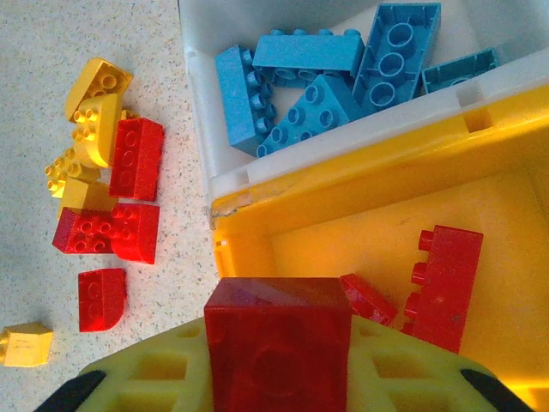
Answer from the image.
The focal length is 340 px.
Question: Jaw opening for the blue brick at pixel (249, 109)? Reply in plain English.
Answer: To fit around the blue brick at pixel (249, 109), the fingers should spread 3.2 cm.

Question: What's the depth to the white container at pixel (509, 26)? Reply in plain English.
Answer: The camera's distance to the white container at pixel (509, 26) comes out to 13.0 cm.

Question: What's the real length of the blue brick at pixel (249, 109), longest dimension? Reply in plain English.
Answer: The real-world length of the blue brick at pixel (249, 109) comes to approximately 6.4 cm.

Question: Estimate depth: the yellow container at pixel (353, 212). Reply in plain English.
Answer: The distance from the camera to the yellow container at pixel (353, 212) is 18.9 cm.

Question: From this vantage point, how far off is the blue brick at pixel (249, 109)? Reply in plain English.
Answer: The estimated depth of the blue brick at pixel (249, 109) from the camera is 20.0 cm.

